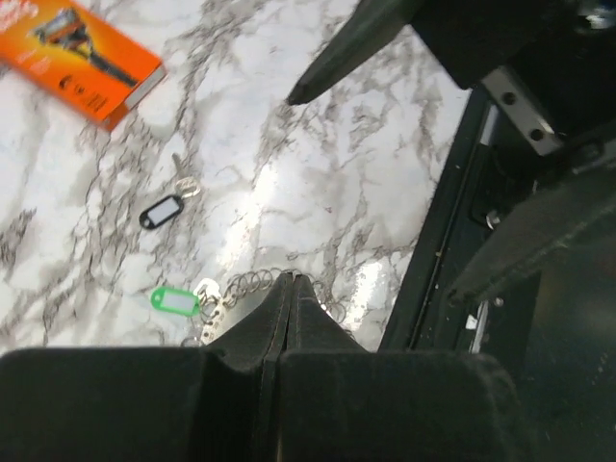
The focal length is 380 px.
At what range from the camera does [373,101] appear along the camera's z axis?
48.0cm

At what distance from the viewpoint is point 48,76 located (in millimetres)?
389

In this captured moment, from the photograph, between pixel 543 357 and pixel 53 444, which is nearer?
pixel 53 444

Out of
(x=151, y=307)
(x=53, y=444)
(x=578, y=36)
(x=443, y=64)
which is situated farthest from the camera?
(x=151, y=307)

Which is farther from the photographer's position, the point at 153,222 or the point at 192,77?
the point at 192,77

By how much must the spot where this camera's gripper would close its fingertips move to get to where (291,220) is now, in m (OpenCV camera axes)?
(-0.015, -0.035, 0.269)

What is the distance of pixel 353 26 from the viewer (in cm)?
11.3

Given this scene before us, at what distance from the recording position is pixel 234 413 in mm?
50

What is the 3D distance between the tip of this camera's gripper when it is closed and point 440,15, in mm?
123

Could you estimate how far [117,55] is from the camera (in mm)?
409

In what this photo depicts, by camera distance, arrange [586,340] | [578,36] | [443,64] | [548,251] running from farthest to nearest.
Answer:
[586,340]
[443,64]
[578,36]
[548,251]

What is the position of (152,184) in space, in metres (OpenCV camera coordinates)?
(-0.169, -0.055, 0.401)

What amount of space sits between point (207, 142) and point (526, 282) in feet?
1.34

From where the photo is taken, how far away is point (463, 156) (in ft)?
1.59

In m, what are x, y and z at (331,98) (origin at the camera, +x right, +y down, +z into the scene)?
(0.026, -0.171, 0.470)

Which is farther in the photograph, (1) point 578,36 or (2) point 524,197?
(2) point 524,197

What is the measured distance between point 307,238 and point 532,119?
10.98 inches

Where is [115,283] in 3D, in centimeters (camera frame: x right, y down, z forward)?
(-19.1, 4.7, 36.8)

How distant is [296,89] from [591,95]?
0.388 feet

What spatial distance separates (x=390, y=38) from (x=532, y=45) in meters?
0.06

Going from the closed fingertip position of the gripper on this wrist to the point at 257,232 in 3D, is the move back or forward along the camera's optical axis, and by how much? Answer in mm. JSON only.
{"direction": "forward", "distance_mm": 258}

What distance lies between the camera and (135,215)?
38.9 cm

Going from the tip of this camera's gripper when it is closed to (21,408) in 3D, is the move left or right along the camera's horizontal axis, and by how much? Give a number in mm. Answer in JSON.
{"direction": "left", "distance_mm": 17}

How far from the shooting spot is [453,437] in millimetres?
30

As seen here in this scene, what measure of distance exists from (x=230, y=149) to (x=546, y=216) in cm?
35.5

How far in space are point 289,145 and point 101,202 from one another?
0.21 m

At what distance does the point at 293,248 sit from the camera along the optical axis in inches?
16.13
